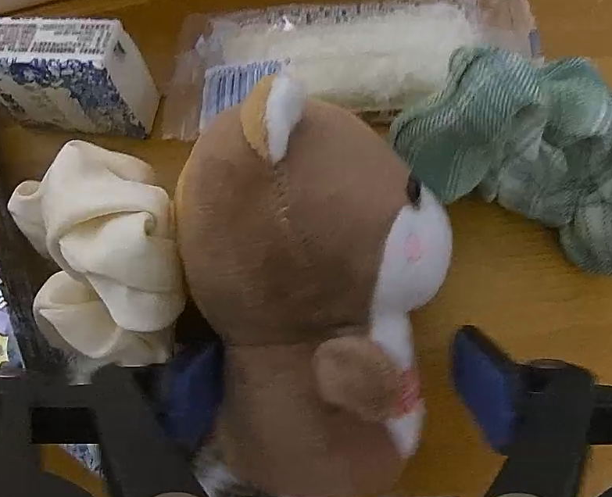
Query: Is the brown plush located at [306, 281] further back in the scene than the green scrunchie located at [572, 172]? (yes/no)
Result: No
